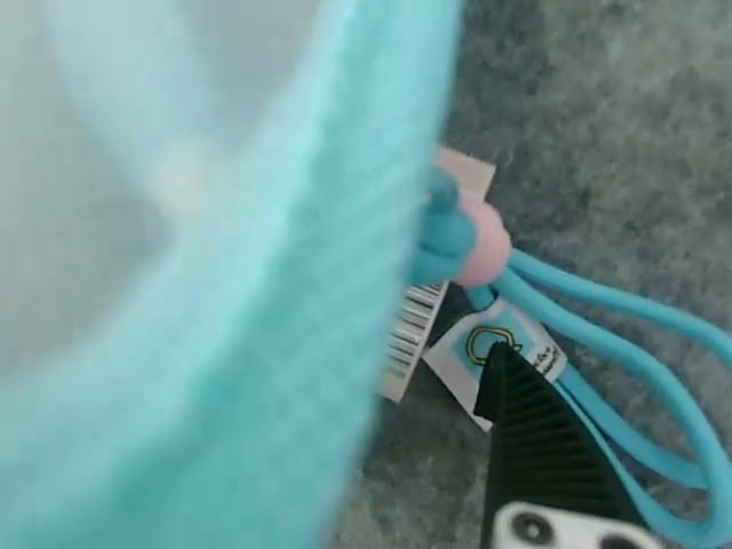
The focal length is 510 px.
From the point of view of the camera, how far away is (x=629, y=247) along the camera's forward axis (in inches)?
5.47

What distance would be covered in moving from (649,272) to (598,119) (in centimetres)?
4.3

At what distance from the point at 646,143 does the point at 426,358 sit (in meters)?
0.082

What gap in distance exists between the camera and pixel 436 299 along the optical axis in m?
0.136

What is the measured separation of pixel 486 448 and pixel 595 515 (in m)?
0.045

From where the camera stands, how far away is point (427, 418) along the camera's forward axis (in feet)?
0.463

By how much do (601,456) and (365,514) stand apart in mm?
66

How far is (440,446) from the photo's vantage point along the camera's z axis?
14.1cm

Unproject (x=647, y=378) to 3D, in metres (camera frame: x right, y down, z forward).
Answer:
(0.071, 0.027, 0.134)

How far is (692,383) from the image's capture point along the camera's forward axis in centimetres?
14.0

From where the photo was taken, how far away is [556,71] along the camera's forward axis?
13.7 centimetres

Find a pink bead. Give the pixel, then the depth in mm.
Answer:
[486, 245], 126 mm

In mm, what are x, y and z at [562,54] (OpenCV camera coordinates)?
(49, -58, 137)

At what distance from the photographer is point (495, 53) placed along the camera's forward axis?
13.7 cm

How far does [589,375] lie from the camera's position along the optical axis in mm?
141
